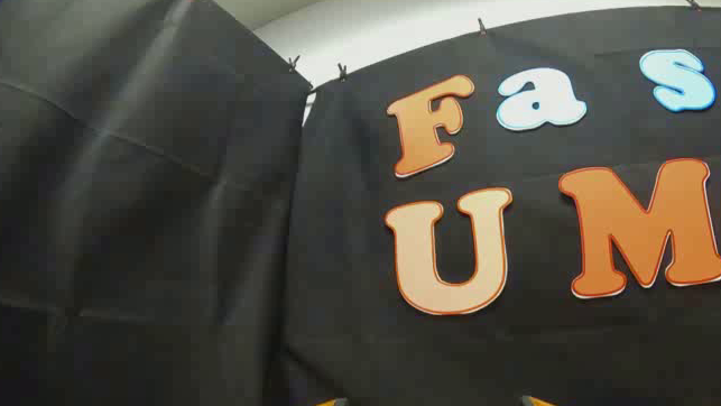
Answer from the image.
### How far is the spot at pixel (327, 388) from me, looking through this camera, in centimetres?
Maybe 85.5 cm.

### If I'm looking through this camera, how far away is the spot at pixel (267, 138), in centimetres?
113.9 cm or so.

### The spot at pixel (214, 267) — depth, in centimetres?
Maybe 76.9 cm.

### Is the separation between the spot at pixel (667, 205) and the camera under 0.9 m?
Yep

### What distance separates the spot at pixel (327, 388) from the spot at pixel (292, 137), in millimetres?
Just about 936 mm.

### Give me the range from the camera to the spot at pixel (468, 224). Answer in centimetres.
The depth is 83.9 cm.

